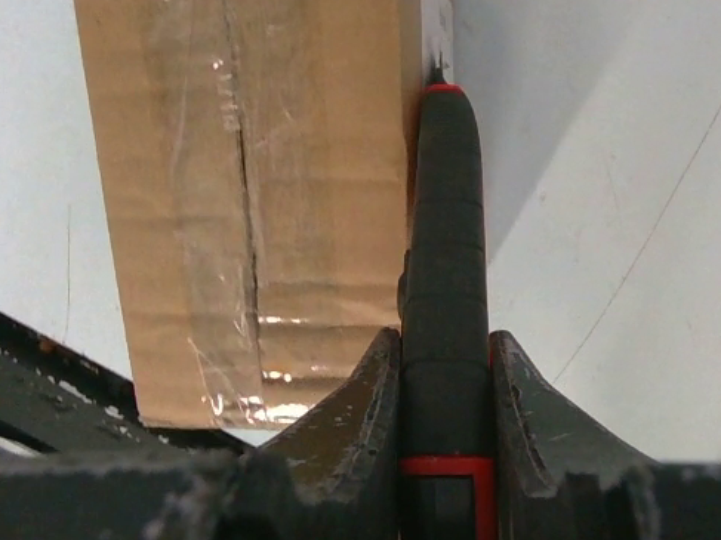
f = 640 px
Is the spot at (695, 58) more in the foreground than the spot at (437, 197)? (yes/no)
No
Is the spot at (212, 182) less than 10 inches out from the lens? (yes/no)
Yes
Please tell me the depth of the spot at (643, 204) as seen from the camera. Report lengths in inches.
11.3 inches
I want to know how far the spot at (350, 264) is from the camera. Report lengths in inches.
7.6 inches
